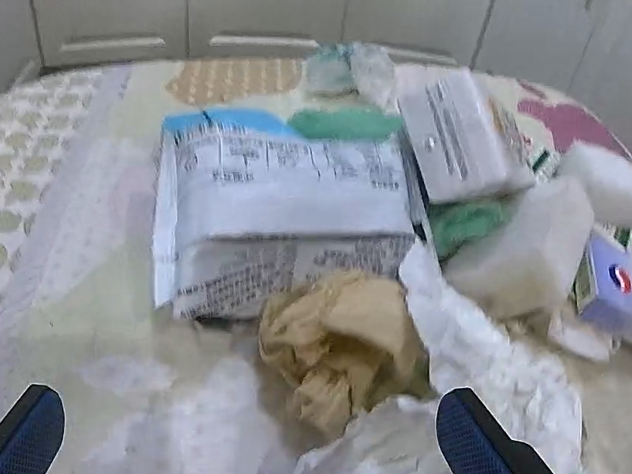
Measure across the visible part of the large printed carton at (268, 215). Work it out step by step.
Physical size ≈ 10.2 cm
Opposite edges: (154, 215), (412, 215)
Size in pixels = 412 - 154 = 258 px
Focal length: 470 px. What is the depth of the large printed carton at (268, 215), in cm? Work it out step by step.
Distance from the camera = focal length × physical size / size in pixels = 470 × 10.2 / 258 = 18.6 cm
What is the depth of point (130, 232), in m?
0.237
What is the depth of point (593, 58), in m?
0.772
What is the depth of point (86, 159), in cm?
27.3
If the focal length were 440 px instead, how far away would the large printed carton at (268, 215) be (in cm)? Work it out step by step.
Distance from the camera = focal length × physical size / size in pixels = 440 × 10.2 / 258 = 17.4 cm
